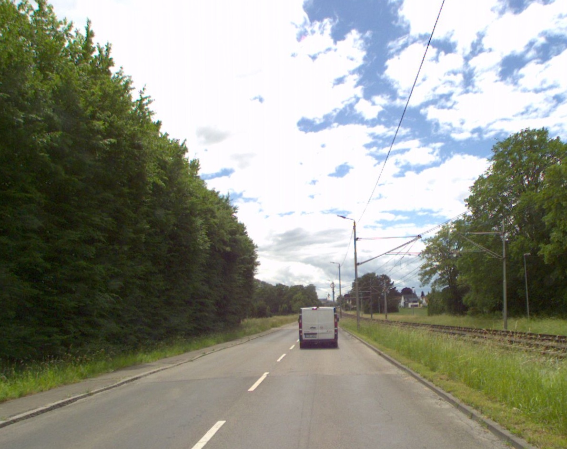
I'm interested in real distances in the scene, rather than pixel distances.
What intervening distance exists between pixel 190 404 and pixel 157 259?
19.2m

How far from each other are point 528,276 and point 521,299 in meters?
3.97

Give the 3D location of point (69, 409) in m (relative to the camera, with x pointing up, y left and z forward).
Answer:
(-3.33, 3.90, 8.30)

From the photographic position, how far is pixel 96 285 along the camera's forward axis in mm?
19488

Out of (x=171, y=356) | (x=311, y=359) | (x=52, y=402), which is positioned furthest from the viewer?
(x=171, y=356)

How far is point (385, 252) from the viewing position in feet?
119

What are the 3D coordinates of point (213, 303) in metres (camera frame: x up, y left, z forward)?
(-6.52, 5.69, 38.18)

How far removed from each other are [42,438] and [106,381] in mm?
5747

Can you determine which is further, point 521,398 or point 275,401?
point 275,401

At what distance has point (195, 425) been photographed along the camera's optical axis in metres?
6.07

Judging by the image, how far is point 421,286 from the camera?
76.8 metres

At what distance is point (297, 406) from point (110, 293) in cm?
1585

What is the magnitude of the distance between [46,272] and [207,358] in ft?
21.4

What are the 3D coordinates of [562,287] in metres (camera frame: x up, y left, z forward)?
(-5.27, -24.10, 37.86)

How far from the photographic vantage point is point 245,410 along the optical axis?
23.2 ft

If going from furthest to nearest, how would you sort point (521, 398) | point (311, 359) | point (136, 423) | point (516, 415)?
point (311, 359), point (136, 423), point (521, 398), point (516, 415)

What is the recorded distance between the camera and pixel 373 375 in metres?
11.0

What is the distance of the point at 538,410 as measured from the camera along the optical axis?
18.3 ft

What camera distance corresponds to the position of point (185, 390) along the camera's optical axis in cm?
965

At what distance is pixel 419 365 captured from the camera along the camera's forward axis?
11490 millimetres

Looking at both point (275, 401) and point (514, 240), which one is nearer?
point (275, 401)

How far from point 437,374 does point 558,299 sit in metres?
36.5

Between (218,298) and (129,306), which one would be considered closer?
(129,306)
